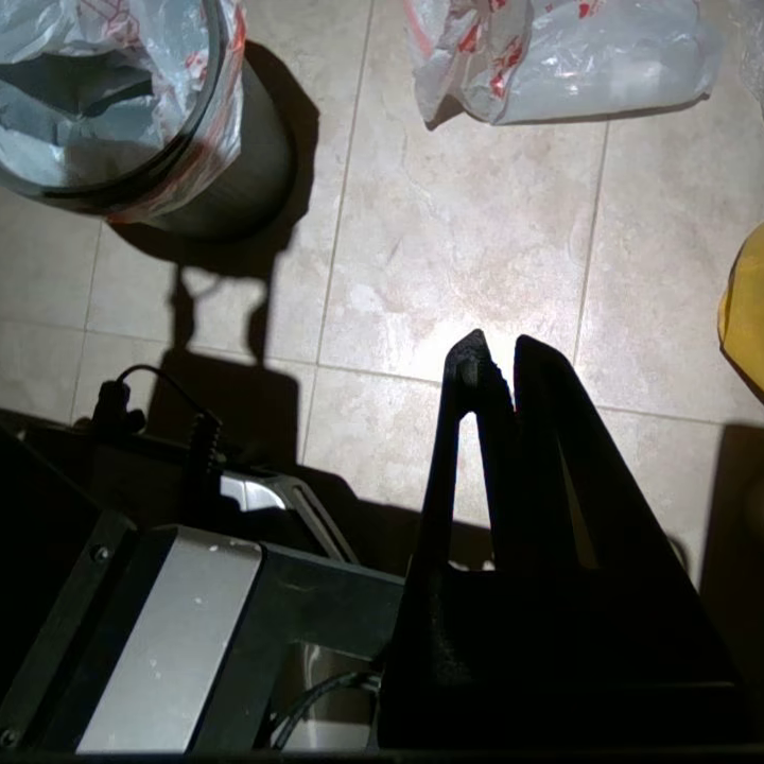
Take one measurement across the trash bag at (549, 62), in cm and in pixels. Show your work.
Actual size ≈ 32.8 cm
Opposite edges: (414, 62), (718, 62)
Size in the image = 718 - 414 = 304 px
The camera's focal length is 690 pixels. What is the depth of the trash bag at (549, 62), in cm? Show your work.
Depth = focal length * actual size / size in the image = 690 * 32.8 / 304 = 74.4 cm
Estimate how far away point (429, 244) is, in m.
0.82
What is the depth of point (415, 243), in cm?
82.3
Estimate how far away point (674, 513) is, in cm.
79.2
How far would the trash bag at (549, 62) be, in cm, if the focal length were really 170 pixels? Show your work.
Depth = focal length * actual size / size in the image = 170 * 32.8 / 304 = 18.3 cm
